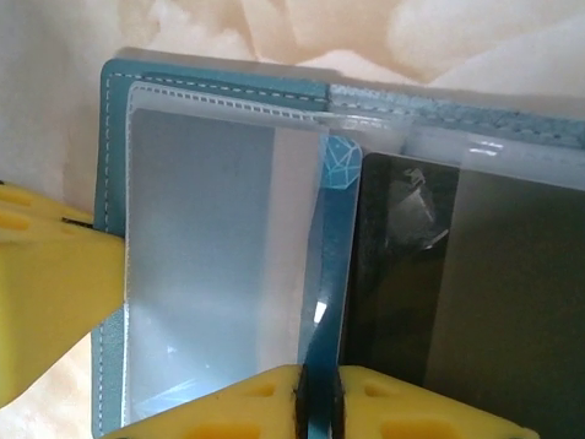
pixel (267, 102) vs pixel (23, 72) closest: Pixel (267, 102)
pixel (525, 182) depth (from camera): 69 millimeters
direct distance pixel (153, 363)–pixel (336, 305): 55 millimeters
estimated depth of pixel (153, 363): 119 millimeters
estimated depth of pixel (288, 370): 86 millimeters
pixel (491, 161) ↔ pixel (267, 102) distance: 42 millimeters
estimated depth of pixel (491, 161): 71 millimeters
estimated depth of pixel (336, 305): 88 millimeters
